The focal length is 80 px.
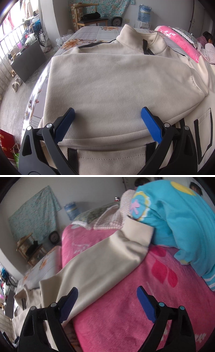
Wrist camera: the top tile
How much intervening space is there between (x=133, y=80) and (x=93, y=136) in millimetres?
113

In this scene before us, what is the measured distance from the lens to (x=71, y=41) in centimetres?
27.2

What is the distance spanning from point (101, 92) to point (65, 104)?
61 mm

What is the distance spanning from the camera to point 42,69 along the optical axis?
902 millimetres

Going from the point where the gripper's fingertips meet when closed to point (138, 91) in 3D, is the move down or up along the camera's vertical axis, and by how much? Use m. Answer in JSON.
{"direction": "up", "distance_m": 0.025}

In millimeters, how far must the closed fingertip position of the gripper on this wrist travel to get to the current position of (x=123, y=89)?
38

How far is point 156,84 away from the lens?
13.6 cm

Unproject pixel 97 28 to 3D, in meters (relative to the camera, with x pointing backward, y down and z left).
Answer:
(-0.373, -0.310, 0.058)

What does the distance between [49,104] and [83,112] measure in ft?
0.196

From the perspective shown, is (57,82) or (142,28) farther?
(142,28)

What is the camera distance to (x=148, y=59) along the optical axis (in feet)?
0.536

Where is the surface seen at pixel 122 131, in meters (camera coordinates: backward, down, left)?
(-0.093, 0.059, -0.018)

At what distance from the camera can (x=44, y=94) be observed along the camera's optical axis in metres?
0.133

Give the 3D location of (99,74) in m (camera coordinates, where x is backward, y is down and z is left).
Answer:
(-0.152, -0.021, 0.017)

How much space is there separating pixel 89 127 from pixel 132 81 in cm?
10.4

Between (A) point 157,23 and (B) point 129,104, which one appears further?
(A) point 157,23

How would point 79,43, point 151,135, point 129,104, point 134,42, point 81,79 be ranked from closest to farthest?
point 151,135
point 129,104
point 81,79
point 134,42
point 79,43

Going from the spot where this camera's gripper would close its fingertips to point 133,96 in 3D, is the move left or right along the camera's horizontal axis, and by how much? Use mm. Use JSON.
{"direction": "right", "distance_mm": 40}

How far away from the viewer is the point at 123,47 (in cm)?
20.8

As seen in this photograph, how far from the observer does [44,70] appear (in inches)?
7.08

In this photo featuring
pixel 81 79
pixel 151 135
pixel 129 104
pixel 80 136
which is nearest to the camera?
pixel 151 135

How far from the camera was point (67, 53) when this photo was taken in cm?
19.0

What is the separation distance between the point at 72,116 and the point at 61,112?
0.072ft

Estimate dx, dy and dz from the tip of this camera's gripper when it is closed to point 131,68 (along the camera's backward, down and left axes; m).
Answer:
(-0.025, -0.068, -0.046)

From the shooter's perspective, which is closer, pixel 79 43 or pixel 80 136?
pixel 80 136

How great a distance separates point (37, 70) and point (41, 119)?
50.57 inches

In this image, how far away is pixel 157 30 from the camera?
52.0cm
